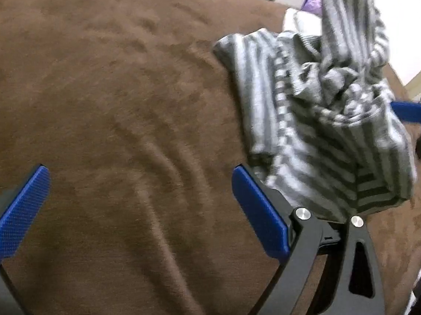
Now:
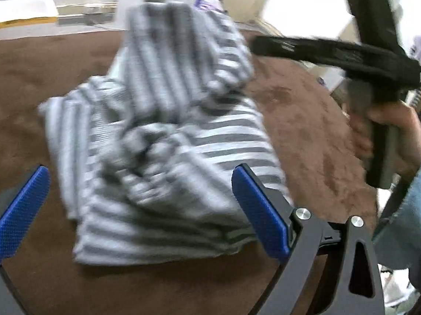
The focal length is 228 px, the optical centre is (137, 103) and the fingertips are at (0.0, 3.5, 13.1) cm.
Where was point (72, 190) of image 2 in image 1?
[264, 122]
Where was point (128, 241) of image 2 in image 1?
[306, 183]
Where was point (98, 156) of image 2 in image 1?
[292, 93]
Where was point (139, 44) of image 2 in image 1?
out of view
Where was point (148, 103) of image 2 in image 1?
[344, 50]
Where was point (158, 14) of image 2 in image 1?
out of view
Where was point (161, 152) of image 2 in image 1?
[357, 92]
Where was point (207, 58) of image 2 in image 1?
[372, 30]
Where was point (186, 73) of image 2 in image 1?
[360, 37]
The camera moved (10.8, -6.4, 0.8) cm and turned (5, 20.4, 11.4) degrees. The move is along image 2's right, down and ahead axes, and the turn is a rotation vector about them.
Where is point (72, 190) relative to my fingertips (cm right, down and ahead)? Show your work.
Same point in image 1: (264, 122)
Lens distortion: too large to triangulate
Depth ≈ 21.2 cm
Right of the camera ≈ -6.6 cm
Down from the camera ≈ 8.8 cm
Offset = (right, down, depth) - fingertips = (-6.6, 8.8, 21.2) - (0.0, 3.5, 13.1) = (-6.6, 5.3, 8.1) cm
Would the fingertips close on that exact spot? no
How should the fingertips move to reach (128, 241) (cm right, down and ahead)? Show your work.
Same point in image 1: (306, 183)
Lens distortion: too large to triangulate
Depth ≈ 17.4 cm
Right of the camera ≈ -0.8 cm
Down from the camera ≈ 12.3 cm
Offset = (right, down, depth) - fingertips = (-0.8, 12.3, 17.4) - (0.0, 3.5, 13.1) = (-0.8, 8.8, 4.3) cm
Would the fingertips close on that exact spot? no
